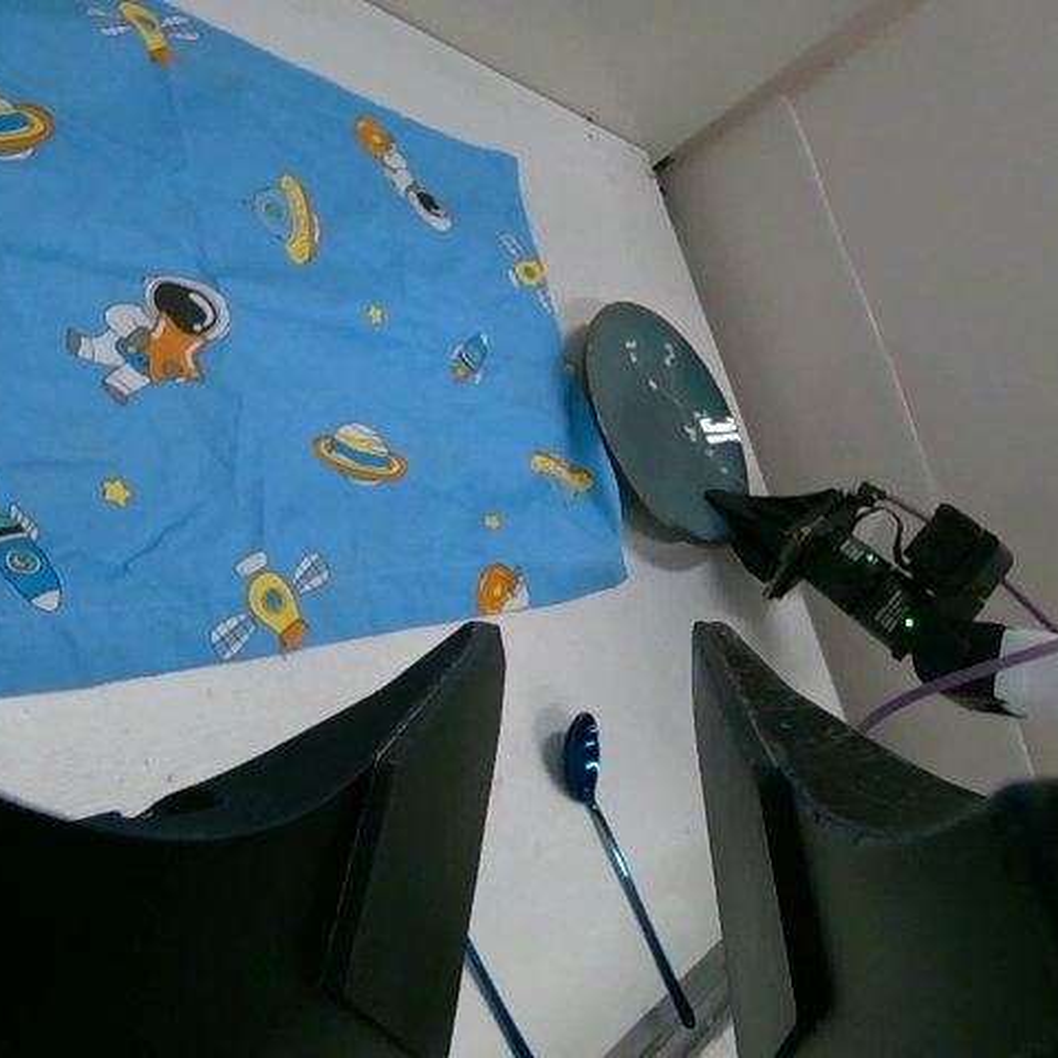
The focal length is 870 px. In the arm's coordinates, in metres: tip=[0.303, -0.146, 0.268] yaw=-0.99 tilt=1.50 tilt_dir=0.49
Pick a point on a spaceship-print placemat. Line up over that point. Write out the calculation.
Spaceship-print placemat: at (250, 402)
Spot straight below the gripper: (27, 855)
Error right in the picture ≈ 0.026 m
Error up in the picture ≈ 0.218 m
Picture right, in the arm's axes = (cos(yaw), sin(yaw)) = (cos(-0.99), sin(-0.99)) = (0.549, -0.836)
Picture up, in the arm's axes = (-sin(yaw), cos(yaw)) = (0.836, 0.549)
Move = error right × picture right + error up × picture up = 0.026 × (0.549, -0.836) + 0.218 × (0.836, 0.549) = (0.197, 0.098) m
New position = tip + move = (0.303, -0.146) + (0.197, 0.098) = (0.500, -0.048) m
Length of the move = √(0.197² + 0.098²) = 0.220 m
Lined up already (within 0.02 m)? 0.220 ≥ 0.02, so no
